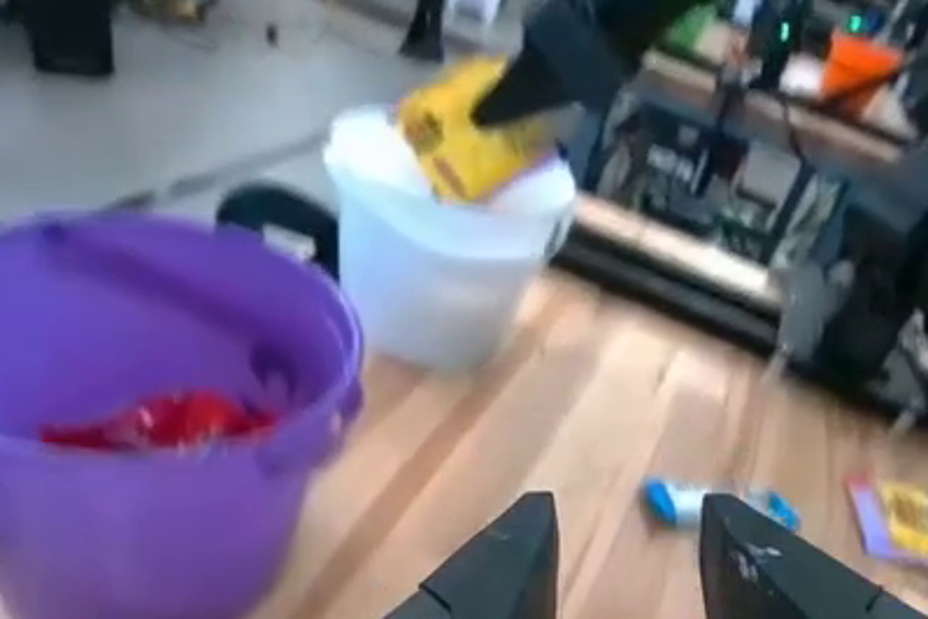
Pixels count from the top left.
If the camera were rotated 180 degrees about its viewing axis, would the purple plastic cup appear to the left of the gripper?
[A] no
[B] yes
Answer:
A
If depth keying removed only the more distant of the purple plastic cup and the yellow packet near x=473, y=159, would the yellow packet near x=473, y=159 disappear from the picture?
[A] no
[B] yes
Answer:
B
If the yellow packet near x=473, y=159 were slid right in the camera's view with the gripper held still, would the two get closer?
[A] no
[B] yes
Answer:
B
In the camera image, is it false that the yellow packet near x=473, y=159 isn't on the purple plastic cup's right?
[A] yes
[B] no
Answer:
A
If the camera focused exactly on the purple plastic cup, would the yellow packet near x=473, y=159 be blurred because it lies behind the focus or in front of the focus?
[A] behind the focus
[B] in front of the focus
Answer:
A
